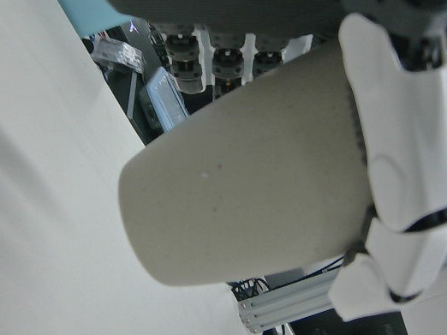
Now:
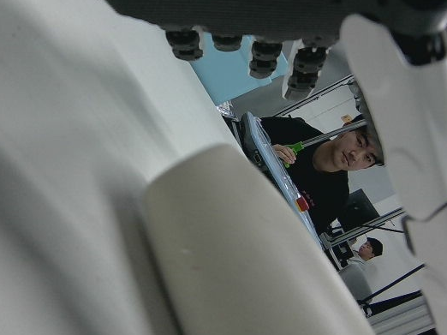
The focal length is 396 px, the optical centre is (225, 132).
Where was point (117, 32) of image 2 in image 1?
out of view
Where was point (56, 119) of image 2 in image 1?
out of view
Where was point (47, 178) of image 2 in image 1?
out of view
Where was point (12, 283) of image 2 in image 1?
out of view
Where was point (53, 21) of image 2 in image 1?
out of view
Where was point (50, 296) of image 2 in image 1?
out of view
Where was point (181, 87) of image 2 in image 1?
out of view
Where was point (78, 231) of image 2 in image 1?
out of view
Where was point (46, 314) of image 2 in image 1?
out of view
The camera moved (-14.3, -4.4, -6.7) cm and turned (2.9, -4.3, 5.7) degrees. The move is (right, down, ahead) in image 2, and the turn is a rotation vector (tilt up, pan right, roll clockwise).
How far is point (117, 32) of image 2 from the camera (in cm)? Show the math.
Same point in image 1: out of view, so can't triangulate
Estimated depth ~ 31.2 cm
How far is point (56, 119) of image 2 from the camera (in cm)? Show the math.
Same point in image 1: out of view, so can't triangulate
Estimated depth ~ 17.1 cm
